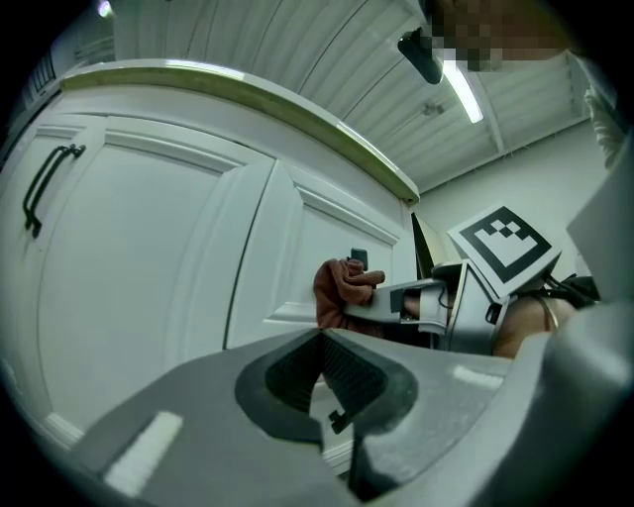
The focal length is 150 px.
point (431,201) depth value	222.2 centimeters
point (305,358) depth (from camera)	8.5 centimeters
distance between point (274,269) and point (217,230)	6.9 centimeters
